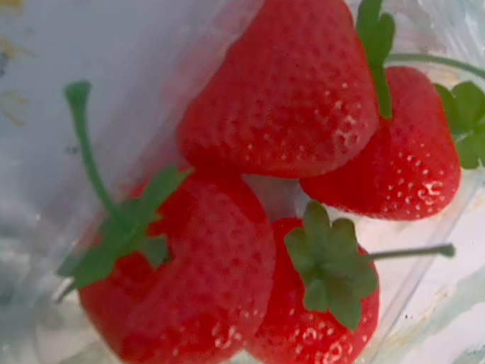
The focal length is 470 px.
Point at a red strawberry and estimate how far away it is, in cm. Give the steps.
Location: (283, 117)
Edges: (244, 172), (352, 19)
Size in pixels = √((352 - 244)² + (172 - 19)²) = 187 px
Physical size ≈ 3.9 cm
Depth = focal length × physical size / size in pixels = 470 × 3.9 / 187 = 9.8 cm
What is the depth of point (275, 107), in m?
0.096
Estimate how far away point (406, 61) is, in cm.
15.6
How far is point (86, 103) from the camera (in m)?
0.100
